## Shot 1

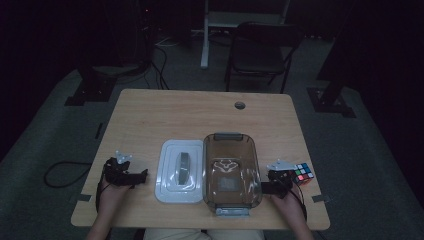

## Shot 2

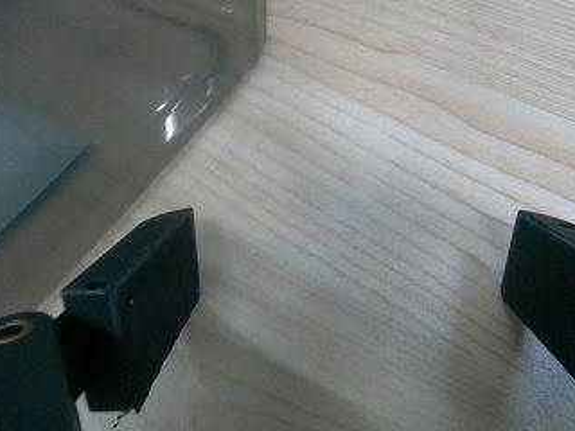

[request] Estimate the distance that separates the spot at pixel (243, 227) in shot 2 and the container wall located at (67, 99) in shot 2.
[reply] About 8.1cm.
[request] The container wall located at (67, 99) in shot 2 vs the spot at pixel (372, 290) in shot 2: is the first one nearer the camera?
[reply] No.
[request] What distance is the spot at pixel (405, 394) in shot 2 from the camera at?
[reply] About 8.8cm.
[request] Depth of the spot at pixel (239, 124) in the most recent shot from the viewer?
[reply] About 12.9cm.
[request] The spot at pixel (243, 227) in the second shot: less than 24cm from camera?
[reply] Yes.
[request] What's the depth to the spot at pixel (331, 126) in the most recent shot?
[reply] About 12.6cm.
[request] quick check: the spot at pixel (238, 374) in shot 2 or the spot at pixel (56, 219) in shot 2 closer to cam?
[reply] The spot at pixel (238, 374) in shot 2.
